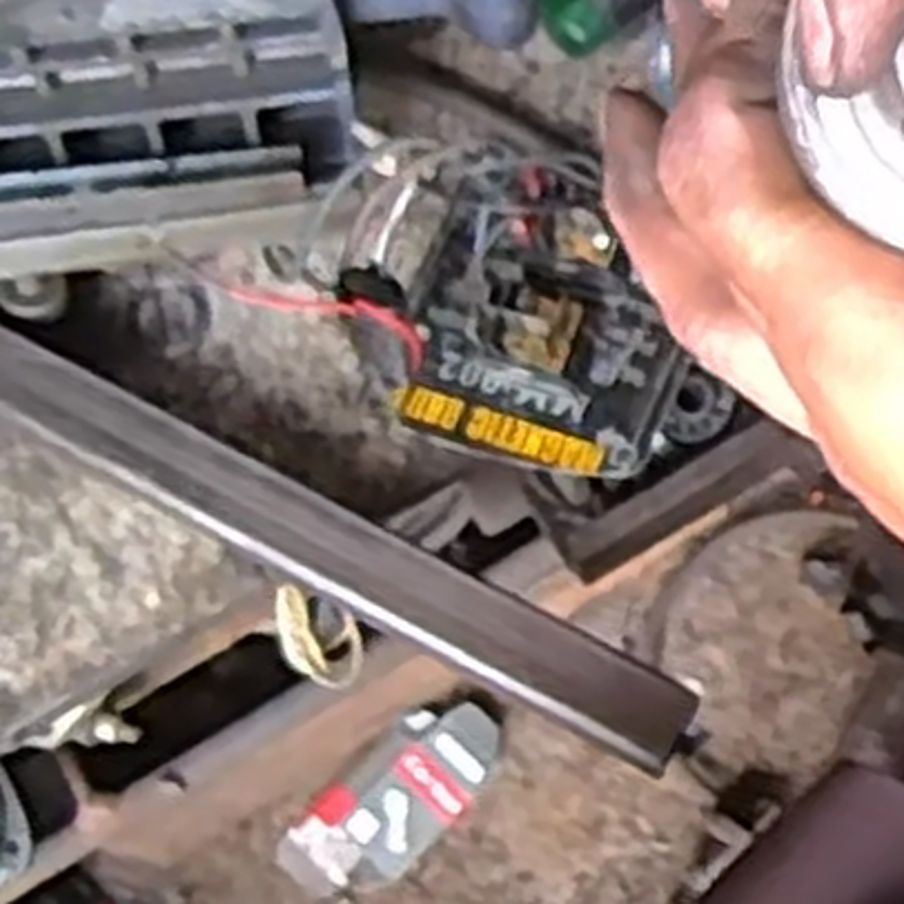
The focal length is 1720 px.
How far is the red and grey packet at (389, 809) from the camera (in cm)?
77.1
